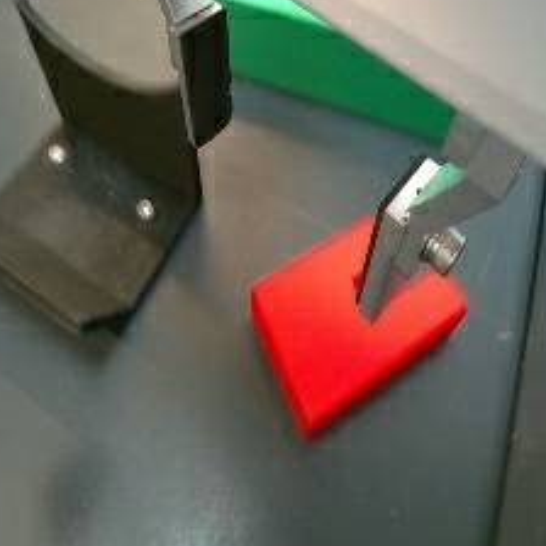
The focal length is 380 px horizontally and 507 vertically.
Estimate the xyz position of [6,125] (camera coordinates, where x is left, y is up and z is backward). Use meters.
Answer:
(0.202, 0.084, -0.281)

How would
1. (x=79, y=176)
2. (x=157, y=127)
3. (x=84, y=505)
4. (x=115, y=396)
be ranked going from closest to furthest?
(x=84, y=505), (x=115, y=396), (x=157, y=127), (x=79, y=176)

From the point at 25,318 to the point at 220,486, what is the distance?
137 millimetres

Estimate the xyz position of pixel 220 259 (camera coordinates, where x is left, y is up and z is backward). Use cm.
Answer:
(3.3, 0.6, -24.0)

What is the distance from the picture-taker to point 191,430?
0.197 metres

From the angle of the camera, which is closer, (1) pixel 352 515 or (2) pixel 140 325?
(1) pixel 352 515

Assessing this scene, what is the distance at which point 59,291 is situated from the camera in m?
0.193

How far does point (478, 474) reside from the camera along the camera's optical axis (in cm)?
19.4

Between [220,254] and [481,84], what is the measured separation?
7.59 inches

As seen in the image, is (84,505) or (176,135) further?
(176,135)

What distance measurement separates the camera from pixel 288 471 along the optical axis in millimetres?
191

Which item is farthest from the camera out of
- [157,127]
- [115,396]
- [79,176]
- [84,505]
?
[79,176]

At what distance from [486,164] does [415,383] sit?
0.145m

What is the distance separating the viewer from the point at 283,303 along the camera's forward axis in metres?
0.203

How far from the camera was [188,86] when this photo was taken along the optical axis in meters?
0.155

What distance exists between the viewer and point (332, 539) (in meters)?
0.179

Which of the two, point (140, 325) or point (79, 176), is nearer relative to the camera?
point (140, 325)

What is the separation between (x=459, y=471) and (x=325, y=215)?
0.449ft

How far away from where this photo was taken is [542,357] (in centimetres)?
20.6

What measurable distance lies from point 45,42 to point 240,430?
0.691 feet

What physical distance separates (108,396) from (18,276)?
0.064m

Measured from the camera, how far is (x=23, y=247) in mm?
215

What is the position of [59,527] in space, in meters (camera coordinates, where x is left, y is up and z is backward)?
(0.101, -0.090, -0.176)
